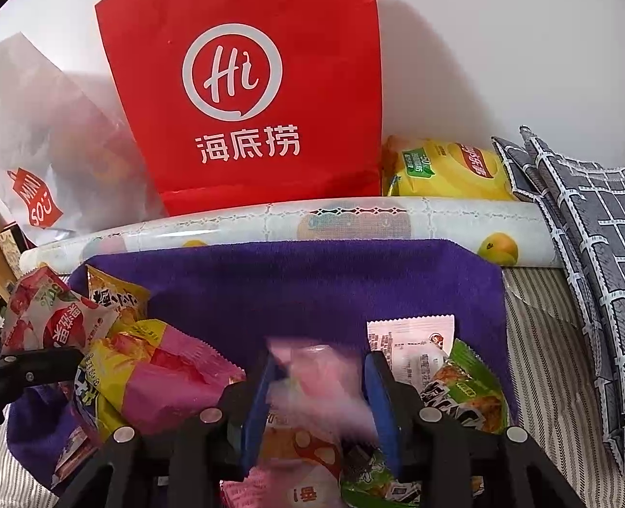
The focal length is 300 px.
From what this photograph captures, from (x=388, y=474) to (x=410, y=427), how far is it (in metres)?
0.043

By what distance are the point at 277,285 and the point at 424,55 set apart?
11.52 inches

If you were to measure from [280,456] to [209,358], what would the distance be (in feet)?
0.230

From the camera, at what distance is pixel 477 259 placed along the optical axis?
0.617 ft

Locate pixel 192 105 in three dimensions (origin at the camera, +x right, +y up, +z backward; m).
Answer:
(-0.101, 0.127, -0.214)

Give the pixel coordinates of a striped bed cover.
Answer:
(566, 431)

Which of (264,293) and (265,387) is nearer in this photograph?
(265,387)

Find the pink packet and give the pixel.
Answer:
(319,383)

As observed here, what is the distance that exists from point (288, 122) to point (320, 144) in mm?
31

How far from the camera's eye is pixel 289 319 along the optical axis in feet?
0.666

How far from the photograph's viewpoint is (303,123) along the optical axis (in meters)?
0.217

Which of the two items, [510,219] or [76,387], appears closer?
[76,387]

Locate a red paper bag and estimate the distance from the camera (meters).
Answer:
(247, 83), 0.198 meters

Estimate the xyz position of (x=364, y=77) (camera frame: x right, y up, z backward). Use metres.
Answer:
(0.036, 0.127, -0.184)

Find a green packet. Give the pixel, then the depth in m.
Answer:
[465,388], 0.105 m

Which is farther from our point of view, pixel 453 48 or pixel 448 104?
pixel 448 104

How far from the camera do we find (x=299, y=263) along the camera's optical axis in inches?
8.57

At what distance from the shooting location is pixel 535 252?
0.653 ft

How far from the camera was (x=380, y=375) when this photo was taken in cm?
9.4

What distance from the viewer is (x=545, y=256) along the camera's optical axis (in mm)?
199

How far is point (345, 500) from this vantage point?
8.5 cm
